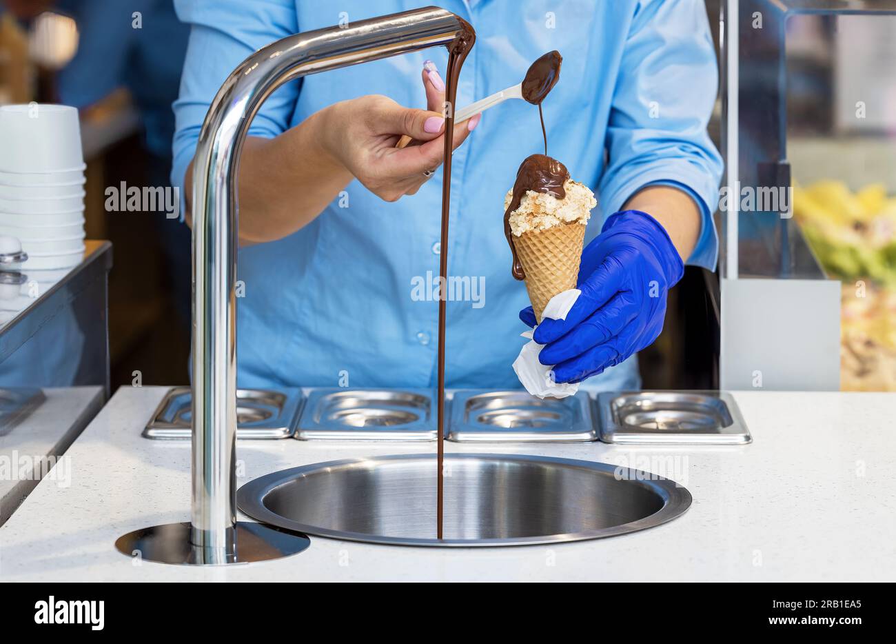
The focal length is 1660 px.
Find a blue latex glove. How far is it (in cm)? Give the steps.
Position in the image: (613, 300)
Edges: (557, 380), (662, 226)
Size in the image = √((662 − 557)² + (380 − 226)²) = 186 px
Physical size ≈ 14.2 cm
Depth = focal length × physical size / size in the image = 1660 × 14.2 / 186 = 126.7 cm
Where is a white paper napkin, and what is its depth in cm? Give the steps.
Position in the image: (532, 349)
Edges: (536, 396), (559, 294)
Size in the image = √((559 − 536)² + (396 − 294)²) = 105 px
Physical size ≈ 7.7 cm
Depth = focal length × physical size / size in the image = 1660 × 7.7 / 105 = 121.7 cm
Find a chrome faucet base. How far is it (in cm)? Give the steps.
Position in the image: (194, 555)
Edges: (115, 546), (310, 545)
Size in the image = √((310 − 115)² + (546 − 545)²) = 195 px
Physical size ≈ 12.5 cm
Depth = focal length × physical size / size in the image = 1660 × 12.5 / 195 = 106.4 cm
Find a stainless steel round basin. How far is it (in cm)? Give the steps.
Position in the image: (469, 500)
Edges: (236, 497), (688, 500)
Size in the image = √((688 − 236)² + (500 − 497)²) = 452 px
Physical size ≈ 33.8 cm
Depth = focal length × physical size / size in the image = 1660 × 33.8 / 452 = 124.1 cm
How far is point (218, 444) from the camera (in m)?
1.02
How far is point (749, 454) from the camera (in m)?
1.26
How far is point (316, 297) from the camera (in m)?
1.57
